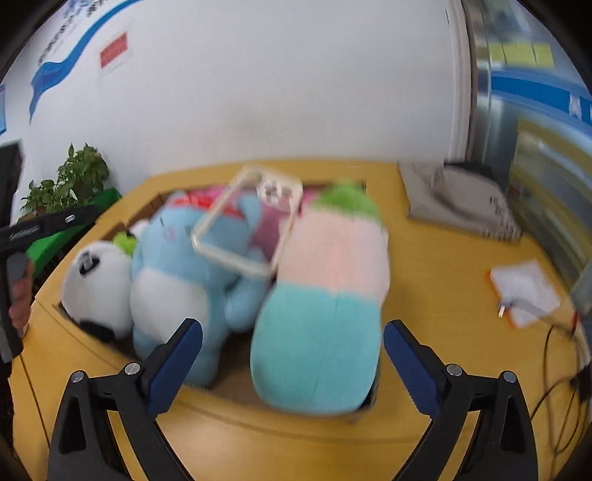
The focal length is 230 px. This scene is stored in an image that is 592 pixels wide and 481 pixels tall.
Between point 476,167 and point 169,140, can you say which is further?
point 169,140

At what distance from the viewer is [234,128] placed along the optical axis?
27.63 inches

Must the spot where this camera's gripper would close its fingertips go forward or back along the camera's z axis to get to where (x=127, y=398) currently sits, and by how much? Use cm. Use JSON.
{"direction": "back", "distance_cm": 8.3}

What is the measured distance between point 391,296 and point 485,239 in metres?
0.285

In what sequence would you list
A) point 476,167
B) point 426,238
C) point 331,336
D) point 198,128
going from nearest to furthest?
point 331,336
point 426,238
point 476,167
point 198,128

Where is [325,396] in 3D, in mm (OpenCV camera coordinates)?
(19, 84, 115)

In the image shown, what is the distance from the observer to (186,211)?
0.192 m

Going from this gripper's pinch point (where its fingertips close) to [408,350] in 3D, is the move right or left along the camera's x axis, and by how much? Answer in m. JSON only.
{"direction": "right", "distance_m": 0.048}

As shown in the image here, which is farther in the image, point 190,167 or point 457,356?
point 190,167

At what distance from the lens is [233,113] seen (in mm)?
662

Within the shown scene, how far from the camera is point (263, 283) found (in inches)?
8.53

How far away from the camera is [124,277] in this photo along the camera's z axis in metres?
0.206

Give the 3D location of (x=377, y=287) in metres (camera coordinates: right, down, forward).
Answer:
(0.058, 0.022, 0.146)

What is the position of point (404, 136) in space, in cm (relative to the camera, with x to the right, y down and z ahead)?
(37.6, -39.5, 61.3)

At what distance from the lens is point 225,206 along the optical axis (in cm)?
20.7

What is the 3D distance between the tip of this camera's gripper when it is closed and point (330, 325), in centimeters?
2.2

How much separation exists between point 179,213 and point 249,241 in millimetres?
74

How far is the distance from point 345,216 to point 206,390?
0.214 meters

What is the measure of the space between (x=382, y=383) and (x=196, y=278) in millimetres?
210

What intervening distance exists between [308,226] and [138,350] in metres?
0.227

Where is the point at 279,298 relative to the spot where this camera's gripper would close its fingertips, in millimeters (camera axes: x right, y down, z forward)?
(-10, -8, 21)

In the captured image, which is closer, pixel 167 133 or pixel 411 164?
pixel 411 164

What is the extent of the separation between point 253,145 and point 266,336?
0.754 m

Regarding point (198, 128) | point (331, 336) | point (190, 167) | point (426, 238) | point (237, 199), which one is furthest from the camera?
point (190, 167)

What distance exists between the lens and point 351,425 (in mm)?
166

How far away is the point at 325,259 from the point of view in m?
0.147

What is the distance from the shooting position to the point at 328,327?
0.128 meters
